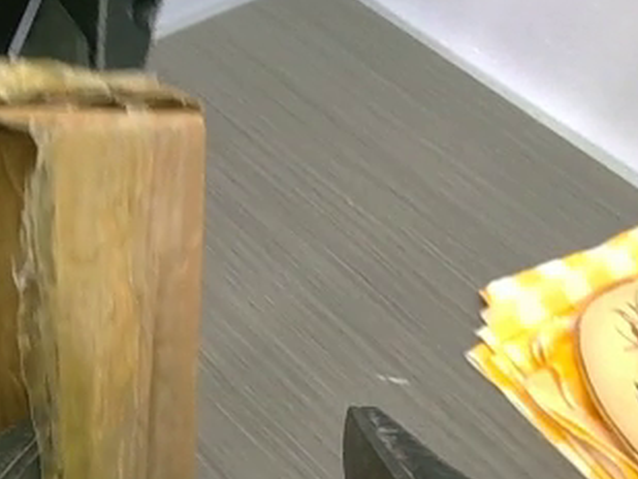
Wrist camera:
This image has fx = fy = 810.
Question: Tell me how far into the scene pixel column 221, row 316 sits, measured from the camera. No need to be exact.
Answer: about 59 cm

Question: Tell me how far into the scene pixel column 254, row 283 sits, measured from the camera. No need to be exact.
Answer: about 62 cm

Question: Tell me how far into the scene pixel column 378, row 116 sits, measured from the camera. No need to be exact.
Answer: about 78 cm

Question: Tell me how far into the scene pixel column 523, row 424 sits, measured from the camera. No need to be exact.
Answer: about 57 cm

